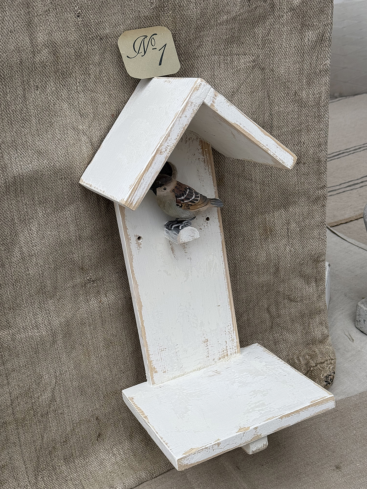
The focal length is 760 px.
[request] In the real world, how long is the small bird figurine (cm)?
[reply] About 9 centimetres
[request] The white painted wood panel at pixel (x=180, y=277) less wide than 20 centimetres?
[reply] Yes
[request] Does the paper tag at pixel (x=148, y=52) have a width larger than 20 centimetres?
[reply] No
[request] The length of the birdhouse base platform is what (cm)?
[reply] About 22 centimetres
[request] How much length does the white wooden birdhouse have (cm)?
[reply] About 47 centimetres
